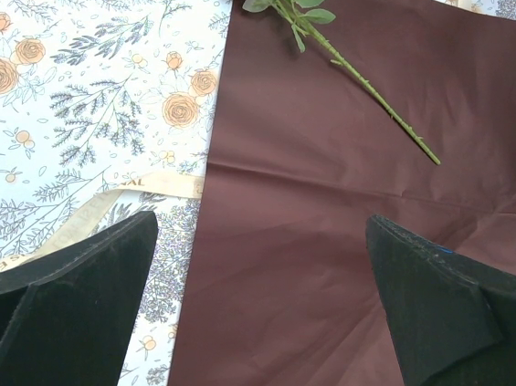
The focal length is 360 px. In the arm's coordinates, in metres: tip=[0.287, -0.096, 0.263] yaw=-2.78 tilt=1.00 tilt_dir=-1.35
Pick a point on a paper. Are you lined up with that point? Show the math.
Paper: at (343, 138)
Where the gripper would land if lowered vertically: (212, 217)
Offset right in the image ≈ 0.150 m
Offset up in the image ≈ 0.094 m
Image right, in the arm's axes = (cos(yaw), sin(yaw)) = (cos(-2.78), sin(-2.78)) = (-0.935, -0.354)
Image up, in the arm's axes = (-sin(yaw), cos(yaw)) = (0.354, -0.935)
Move = offset right · image right + offset up · image up = 0.150 · (-0.935, -0.354) + 0.094 · (0.354, -0.935) = (-0.107, -0.141) m
Target = tip + move = (0.287, -0.096) + (-0.107, -0.141) = (0.180, -0.237) m
Length of the move = √((-0.107)² + (-0.141)²) = 0.177 m
Lined up (within 0.02 m)? 0.177 ≥ 0.02, so no
